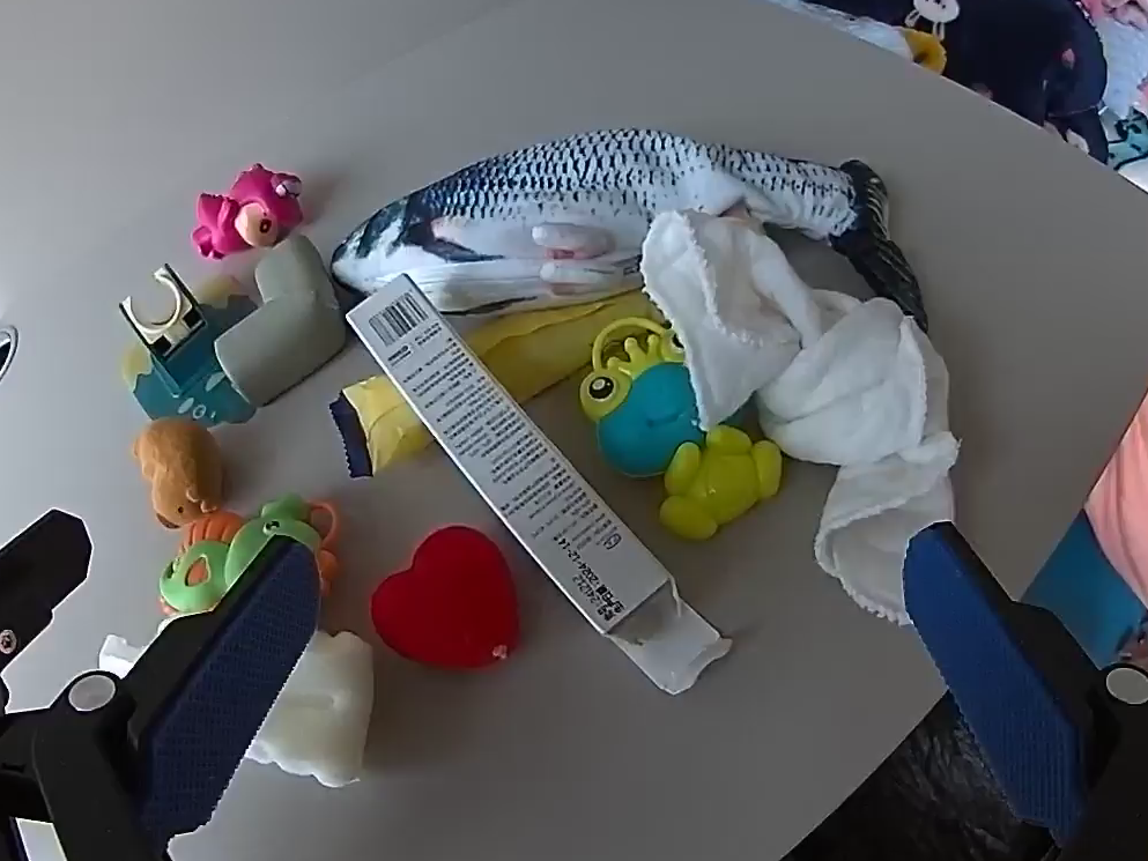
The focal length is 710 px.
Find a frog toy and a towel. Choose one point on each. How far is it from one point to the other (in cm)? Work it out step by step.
Frog toy: at (715, 481), depth ≈ 22.6 cm
Towel: at (850, 387), depth ≈ 21.1 cm
Offset across the image ≈ 5.1 cm
Depth offset = 22.6 - 21.1 = 1.5 cm
Total distance = √(offset across the image² + depth offset²) = √(5.1² + 1.5²) = 5.3 cm
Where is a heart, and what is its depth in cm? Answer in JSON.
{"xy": [445, 611], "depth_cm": 20.4}
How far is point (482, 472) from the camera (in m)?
0.213
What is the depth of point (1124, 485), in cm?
69.0
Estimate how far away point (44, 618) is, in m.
0.103
